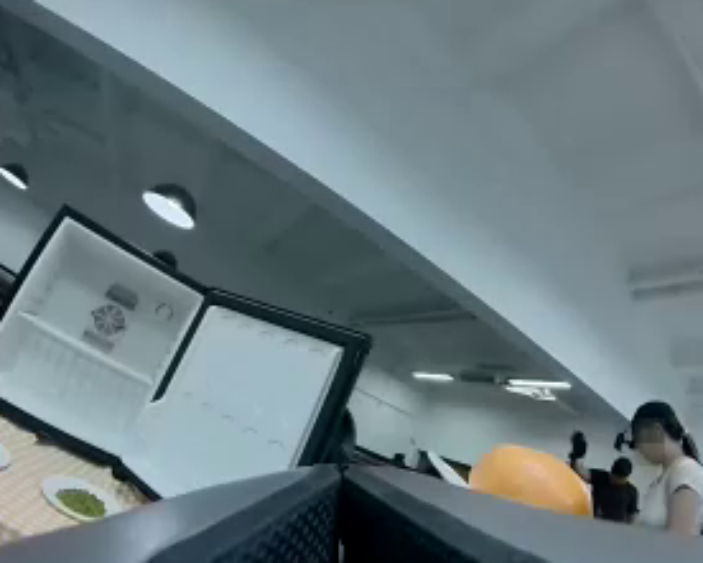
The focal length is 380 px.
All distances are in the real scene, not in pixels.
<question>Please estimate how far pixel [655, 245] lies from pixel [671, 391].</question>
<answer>Roughly 251 centimetres in a straight line.</answer>
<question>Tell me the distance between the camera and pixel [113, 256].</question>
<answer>Its depth is about 85 centimetres.</answer>
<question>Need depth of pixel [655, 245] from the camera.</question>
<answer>About 309 centimetres.</answer>
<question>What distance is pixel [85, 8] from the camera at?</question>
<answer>Pixel [85, 8] sits about 144 centimetres away.</answer>
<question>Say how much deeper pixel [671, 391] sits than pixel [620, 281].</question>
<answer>Just about 64 centimetres.</answer>
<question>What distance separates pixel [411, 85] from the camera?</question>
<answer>Pixel [411, 85] sits about 245 centimetres away.</answer>
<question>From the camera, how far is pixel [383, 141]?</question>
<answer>Estimated at 228 centimetres.</answer>
